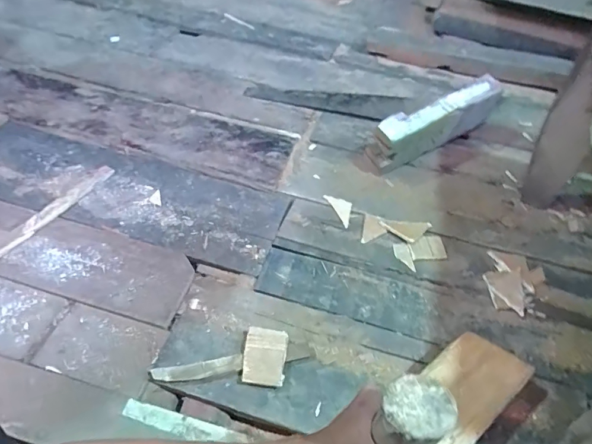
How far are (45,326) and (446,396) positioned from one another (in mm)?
597

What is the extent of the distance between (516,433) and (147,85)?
1031mm

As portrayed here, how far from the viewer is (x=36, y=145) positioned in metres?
0.879

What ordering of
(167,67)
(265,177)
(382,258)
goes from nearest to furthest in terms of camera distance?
(382,258) < (265,177) < (167,67)

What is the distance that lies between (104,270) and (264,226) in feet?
0.948

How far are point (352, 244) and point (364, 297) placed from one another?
0.358 ft

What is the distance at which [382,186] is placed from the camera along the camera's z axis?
88.2 centimetres

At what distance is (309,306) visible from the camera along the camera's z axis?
2.299 ft

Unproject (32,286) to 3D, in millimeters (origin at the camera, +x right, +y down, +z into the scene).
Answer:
(-426, 105, 676)

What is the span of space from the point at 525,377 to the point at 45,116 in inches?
41.06

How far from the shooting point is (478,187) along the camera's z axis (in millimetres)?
899

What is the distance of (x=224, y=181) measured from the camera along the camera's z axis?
2.785 feet

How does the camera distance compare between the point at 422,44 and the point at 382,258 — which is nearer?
the point at 382,258

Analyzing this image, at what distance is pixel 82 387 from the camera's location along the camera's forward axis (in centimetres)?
58.6

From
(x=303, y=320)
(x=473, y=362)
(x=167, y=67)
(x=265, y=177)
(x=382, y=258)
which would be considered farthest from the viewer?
(x=167, y=67)

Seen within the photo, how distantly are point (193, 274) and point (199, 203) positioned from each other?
155 millimetres

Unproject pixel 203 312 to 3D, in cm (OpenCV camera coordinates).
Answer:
(-15.0, 14.7, 68.0)

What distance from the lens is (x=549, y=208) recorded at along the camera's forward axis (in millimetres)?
866

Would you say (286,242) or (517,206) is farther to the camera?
(517,206)

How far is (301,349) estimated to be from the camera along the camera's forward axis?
641 mm

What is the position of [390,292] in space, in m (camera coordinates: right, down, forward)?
(0.164, 0.124, 0.728)

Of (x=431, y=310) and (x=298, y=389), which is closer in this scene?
(x=298, y=389)

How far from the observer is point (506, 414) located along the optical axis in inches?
23.84
